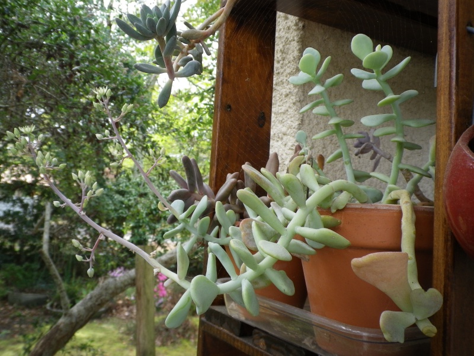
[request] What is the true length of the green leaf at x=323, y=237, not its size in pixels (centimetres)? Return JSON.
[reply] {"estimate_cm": 5.7}
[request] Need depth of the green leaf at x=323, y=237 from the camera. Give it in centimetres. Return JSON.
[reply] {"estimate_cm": 63.5}
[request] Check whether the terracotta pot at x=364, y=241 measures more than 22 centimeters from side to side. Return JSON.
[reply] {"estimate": false}
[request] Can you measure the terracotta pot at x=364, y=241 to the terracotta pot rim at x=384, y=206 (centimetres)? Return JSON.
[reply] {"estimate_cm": 4.2}
